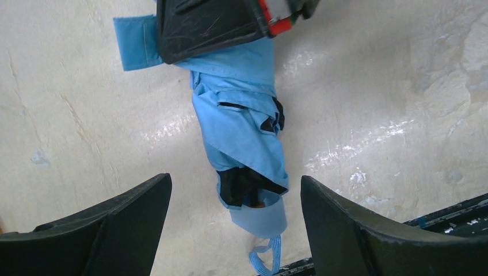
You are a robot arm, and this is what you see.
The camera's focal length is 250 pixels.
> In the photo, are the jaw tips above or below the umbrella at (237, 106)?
below
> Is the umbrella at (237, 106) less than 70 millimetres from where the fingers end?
yes
